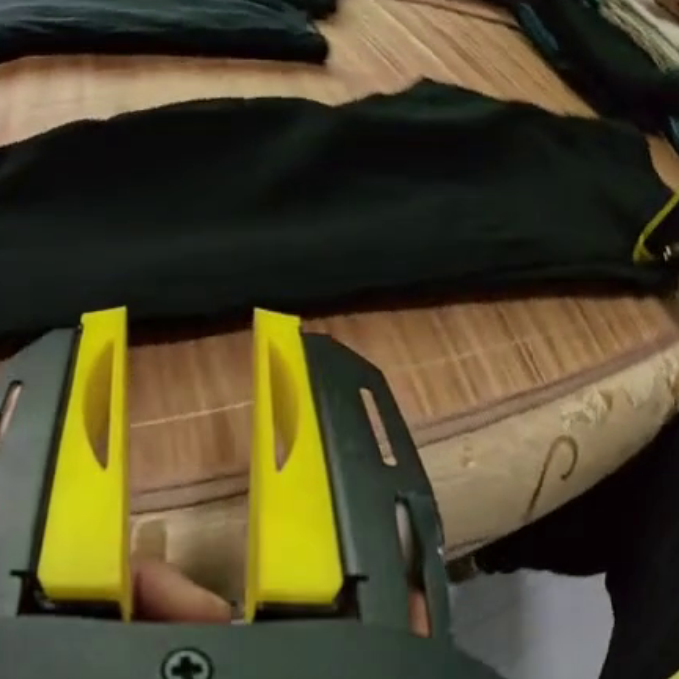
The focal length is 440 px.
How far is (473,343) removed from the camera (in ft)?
1.222

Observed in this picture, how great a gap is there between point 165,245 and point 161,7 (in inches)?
17.33

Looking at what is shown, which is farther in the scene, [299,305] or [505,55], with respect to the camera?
[505,55]

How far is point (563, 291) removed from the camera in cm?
44.8

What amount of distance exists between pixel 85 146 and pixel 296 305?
0.230 meters

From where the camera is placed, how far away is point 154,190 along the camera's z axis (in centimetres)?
33.2

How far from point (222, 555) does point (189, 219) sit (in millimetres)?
249

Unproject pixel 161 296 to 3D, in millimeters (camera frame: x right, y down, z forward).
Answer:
(-120, -30, 283)

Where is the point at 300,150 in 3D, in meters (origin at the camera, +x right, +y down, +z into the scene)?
(-0.028, -0.173, 0.388)

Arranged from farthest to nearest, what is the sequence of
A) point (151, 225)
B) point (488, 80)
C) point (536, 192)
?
point (488, 80), point (536, 192), point (151, 225)

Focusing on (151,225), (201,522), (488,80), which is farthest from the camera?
(488,80)

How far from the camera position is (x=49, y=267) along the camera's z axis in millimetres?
266

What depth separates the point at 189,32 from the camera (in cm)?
46.1

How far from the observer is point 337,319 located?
33.7cm

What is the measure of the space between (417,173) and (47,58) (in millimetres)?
479

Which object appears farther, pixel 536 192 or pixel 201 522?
pixel 536 192

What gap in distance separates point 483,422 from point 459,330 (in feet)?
0.254

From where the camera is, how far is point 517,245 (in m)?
0.425

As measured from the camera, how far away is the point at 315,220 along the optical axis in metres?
0.368

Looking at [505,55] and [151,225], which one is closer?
[151,225]

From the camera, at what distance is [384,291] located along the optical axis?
36.0 centimetres

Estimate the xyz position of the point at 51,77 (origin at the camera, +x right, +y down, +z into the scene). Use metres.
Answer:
(-0.322, -0.323, 0.394)

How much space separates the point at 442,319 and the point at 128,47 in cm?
49.5
